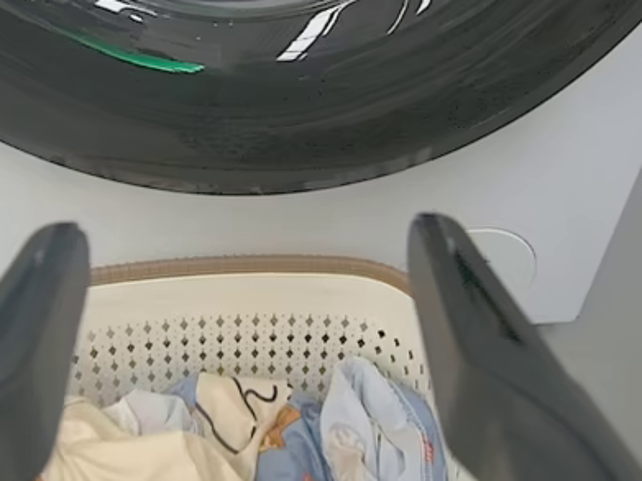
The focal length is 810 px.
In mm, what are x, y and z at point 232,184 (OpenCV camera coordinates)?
(-48, -29, 437)

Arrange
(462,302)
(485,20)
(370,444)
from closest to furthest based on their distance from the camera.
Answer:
1. (462,302)
2. (485,20)
3. (370,444)

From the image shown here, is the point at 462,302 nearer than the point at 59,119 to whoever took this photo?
Yes

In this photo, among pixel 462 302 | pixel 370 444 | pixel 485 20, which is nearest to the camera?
pixel 462 302

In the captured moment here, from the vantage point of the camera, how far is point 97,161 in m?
0.421

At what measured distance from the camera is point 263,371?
0.570 metres

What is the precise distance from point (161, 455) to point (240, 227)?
149 millimetres

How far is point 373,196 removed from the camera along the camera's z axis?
1.731 feet

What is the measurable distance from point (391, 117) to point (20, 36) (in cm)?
18.8

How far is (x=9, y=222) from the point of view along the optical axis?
0.495m

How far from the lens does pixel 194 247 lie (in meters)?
0.535

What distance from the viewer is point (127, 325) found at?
0.525 metres

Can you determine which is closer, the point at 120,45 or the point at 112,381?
the point at 120,45

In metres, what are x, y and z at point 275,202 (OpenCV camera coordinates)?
(-0.030, -0.023, 0.519)

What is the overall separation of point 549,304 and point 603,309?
8.1 centimetres

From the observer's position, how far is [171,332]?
0.534 m

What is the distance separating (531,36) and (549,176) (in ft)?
0.562

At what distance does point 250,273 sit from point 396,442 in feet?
0.432

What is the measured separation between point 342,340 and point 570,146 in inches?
7.67

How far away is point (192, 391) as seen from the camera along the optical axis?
0.525m

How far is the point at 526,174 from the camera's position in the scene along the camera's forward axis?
1.750 ft

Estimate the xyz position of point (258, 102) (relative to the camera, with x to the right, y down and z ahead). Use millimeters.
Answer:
(-32, -68, 401)

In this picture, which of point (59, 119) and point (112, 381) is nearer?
point (59, 119)
